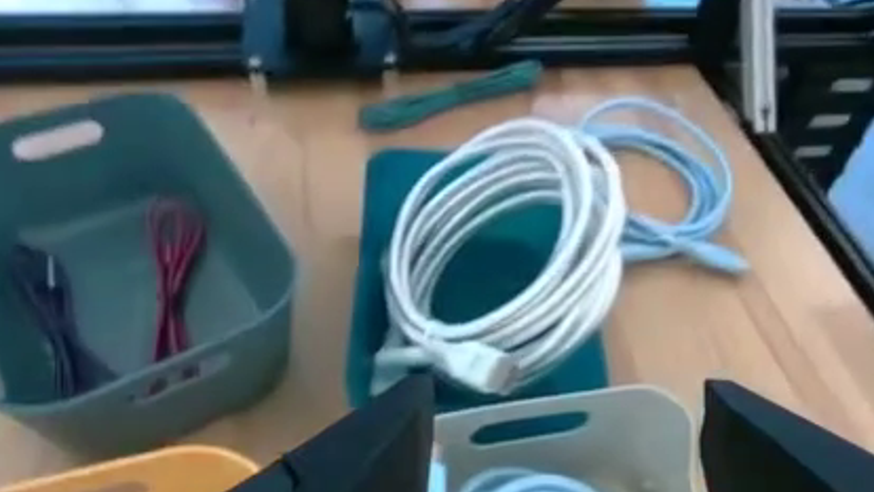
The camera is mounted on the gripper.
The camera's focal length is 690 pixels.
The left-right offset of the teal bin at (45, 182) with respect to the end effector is 0.29 metres left.
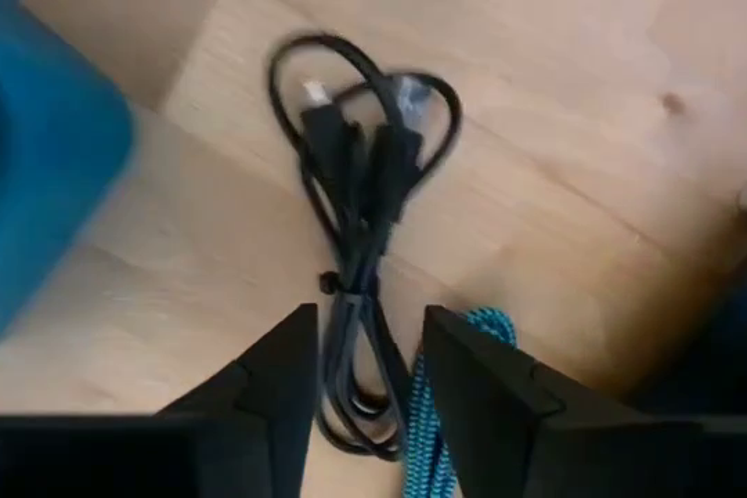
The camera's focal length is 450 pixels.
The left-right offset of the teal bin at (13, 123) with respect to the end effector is 0.06 metres left.
